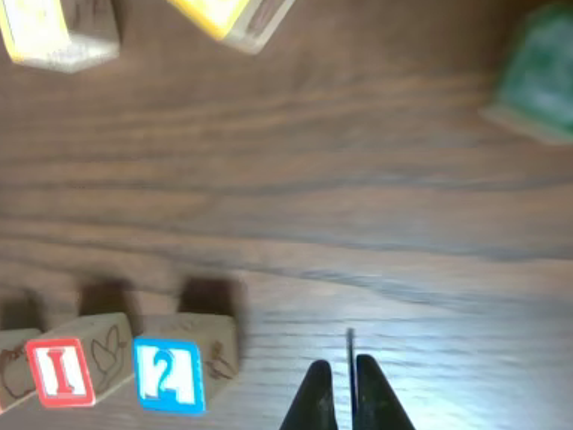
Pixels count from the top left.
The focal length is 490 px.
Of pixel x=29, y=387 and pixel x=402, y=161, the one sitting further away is pixel x=29, y=387.
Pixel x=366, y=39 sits 17.6 centimeters from the camera.
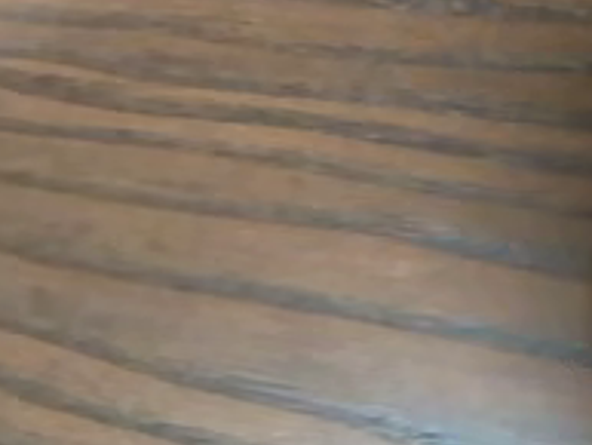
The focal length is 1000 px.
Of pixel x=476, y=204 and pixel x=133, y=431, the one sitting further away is pixel x=133, y=431.
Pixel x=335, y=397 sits 14.8 centimeters from the camera.
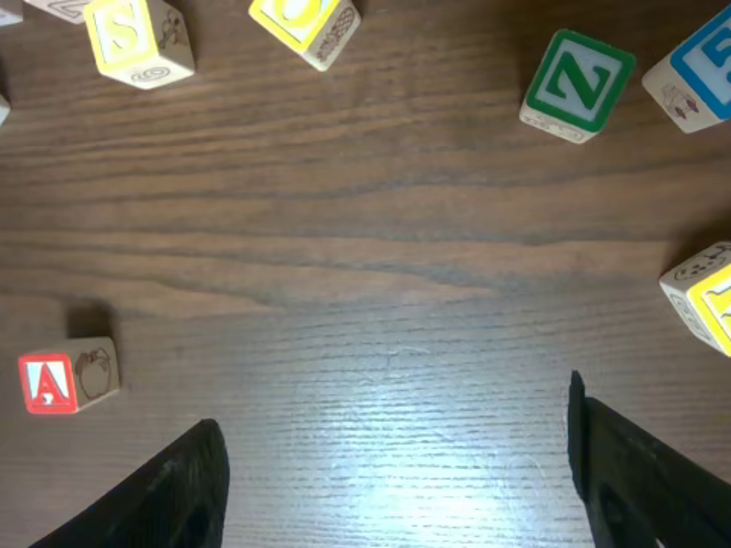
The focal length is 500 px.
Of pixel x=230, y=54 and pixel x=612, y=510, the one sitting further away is pixel x=230, y=54.
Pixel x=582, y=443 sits 8.7 centimeters from the camera.
